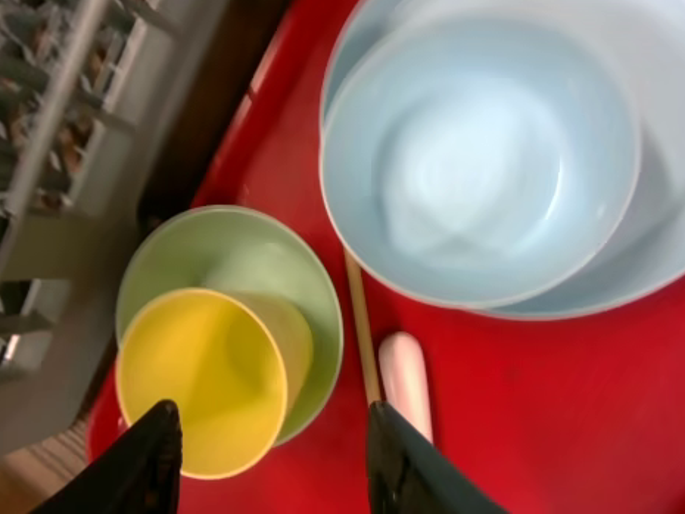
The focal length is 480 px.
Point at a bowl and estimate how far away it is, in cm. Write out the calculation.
Pixel: (480, 155)
Edge pixels: (480, 18), (480, 308)
Size in the image = 308 - 18 = 290 px
Real size: about 13.2 cm
Depth = focal length * real size / size in the image = 480 * 13.2 / 290 = 21.8 cm
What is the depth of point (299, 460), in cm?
26.5
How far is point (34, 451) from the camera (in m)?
0.332
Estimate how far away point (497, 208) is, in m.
0.229
